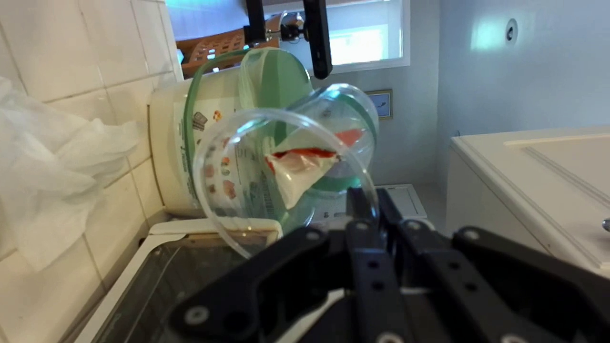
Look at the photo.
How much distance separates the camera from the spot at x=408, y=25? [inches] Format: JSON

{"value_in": 187.1}

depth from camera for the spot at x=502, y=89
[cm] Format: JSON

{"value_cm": 311.7}

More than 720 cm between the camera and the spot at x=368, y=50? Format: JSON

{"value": false}

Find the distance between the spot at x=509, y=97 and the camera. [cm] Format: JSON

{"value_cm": 301.0}

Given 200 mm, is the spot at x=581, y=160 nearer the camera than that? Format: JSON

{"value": false}

